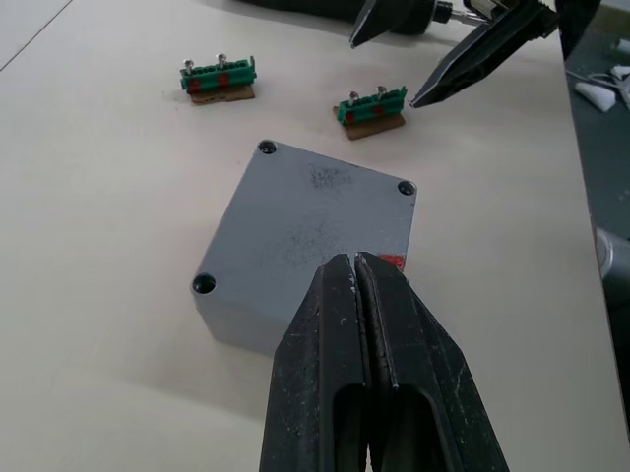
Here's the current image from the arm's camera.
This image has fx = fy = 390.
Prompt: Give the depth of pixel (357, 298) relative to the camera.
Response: About 0.074 metres

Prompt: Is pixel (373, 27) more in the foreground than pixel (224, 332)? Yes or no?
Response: No

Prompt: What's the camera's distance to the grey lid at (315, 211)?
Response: About 0.143 metres

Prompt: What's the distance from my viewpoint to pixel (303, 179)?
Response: About 0.150 metres

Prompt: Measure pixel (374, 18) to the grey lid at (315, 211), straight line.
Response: About 0.174 metres

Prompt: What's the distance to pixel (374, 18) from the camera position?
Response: About 0.250 metres

